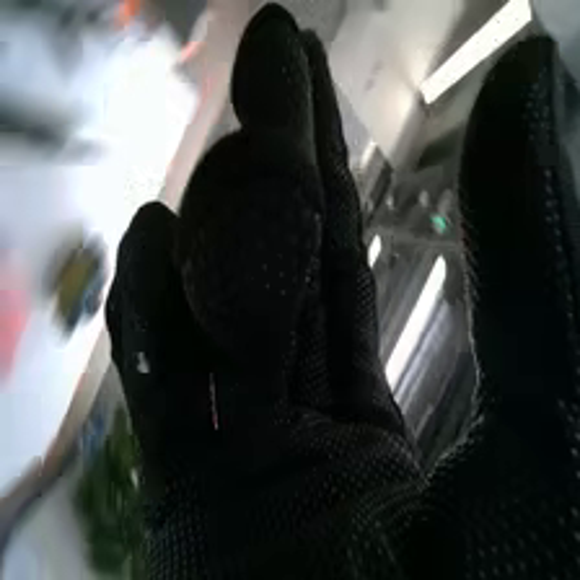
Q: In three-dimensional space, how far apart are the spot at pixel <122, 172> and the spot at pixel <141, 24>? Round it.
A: 7 cm
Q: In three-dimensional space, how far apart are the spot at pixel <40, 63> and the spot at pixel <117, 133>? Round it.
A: 7 cm
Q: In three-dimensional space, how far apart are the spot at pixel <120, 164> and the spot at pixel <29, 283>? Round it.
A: 8 cm
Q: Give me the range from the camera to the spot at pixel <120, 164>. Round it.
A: 23 cm
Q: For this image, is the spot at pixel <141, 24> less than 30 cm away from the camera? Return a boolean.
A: True
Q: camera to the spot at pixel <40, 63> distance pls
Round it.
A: 15 cm
